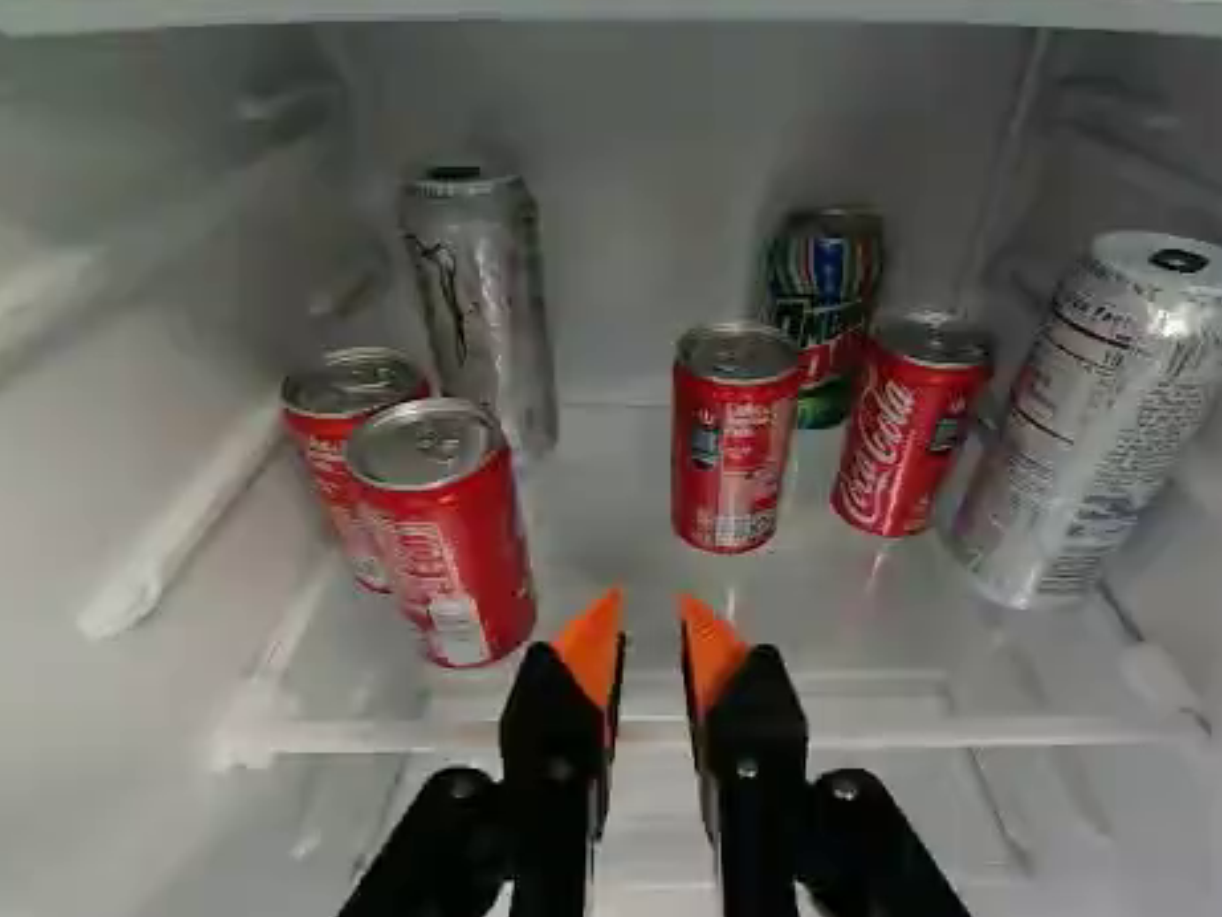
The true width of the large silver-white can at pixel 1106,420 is 6.5 cm.
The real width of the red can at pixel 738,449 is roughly 5.4 cm.
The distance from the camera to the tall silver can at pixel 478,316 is 31.4 cm.
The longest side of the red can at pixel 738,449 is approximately 11.2 cm.
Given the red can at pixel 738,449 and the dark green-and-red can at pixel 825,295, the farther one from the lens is the dark green-and-red can.
